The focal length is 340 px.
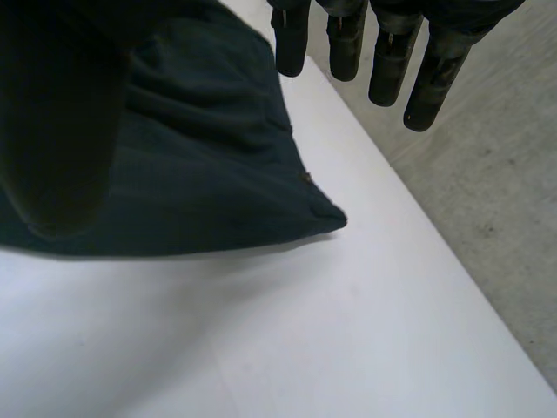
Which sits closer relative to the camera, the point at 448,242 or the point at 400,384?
the point at 400,384

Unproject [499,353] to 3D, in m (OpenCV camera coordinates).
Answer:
(0.336, 0.221, 0.510)

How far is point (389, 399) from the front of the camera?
0.314 m

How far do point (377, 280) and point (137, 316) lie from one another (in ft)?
0.953

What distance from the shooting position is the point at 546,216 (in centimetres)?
54.3

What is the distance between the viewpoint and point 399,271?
0.469 metres

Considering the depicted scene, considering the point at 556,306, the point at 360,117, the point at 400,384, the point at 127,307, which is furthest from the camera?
the point at 360,117

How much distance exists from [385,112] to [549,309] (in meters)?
0.452

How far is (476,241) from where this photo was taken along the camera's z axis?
61.5 cm

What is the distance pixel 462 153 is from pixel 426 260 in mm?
221

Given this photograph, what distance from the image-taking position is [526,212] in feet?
1.839

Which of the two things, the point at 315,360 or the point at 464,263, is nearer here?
the point at 315,360

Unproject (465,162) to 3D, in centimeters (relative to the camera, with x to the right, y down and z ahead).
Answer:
(34.4, -7.9, 61.7)

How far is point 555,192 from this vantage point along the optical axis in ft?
1.749

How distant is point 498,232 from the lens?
0.591 m

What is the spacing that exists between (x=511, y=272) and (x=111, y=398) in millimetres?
630

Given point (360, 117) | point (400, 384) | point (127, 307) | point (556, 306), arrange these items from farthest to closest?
point (360, 117) → point (556, 306) → point (400, 384) → point (127, 307)

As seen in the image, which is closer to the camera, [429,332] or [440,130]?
[429,332]

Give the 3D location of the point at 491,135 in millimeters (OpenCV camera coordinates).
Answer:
(372, -122, 587)

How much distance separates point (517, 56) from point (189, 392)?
668 millimetres

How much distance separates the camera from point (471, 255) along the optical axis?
0.623 meters

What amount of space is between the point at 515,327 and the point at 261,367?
536mm

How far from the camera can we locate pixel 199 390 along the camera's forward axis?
229 millimetres
